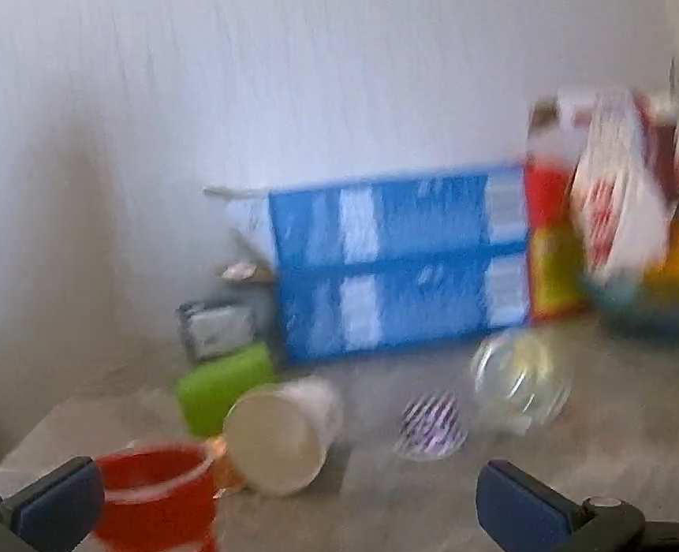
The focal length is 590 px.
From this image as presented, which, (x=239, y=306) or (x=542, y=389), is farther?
(x=239, y=306)

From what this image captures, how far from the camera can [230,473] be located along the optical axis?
37.2 centimetres

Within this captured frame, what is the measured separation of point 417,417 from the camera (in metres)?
0.407

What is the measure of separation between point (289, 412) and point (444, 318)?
36.4cm

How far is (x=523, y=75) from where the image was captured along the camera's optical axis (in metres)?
0.949

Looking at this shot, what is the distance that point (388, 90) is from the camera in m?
0.919

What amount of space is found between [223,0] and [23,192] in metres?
0.448

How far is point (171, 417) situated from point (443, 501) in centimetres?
31.7

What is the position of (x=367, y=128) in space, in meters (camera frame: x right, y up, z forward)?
(0.046, 0.235, 0.921)

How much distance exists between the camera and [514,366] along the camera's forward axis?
0.420m

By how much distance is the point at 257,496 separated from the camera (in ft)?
1.197

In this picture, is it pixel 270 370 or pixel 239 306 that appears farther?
pixel 239 306

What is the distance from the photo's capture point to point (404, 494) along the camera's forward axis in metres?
0.345

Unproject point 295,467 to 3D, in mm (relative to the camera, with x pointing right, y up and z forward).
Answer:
(-27, -122, 363)

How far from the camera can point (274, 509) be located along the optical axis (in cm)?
34.4

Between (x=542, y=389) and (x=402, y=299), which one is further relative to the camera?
(x=402, y=299)

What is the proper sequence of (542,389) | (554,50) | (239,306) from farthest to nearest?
(554,50), (239,306), (542,389)

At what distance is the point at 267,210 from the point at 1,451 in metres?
0.666

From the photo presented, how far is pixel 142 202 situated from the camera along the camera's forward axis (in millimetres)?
879

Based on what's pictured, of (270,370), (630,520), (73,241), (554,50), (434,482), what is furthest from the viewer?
(554,50)

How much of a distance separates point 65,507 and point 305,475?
275 millimetres

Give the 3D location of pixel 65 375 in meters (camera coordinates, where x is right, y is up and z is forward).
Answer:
(-0.448, -0.159, 0.882)

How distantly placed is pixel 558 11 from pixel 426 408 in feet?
2.826
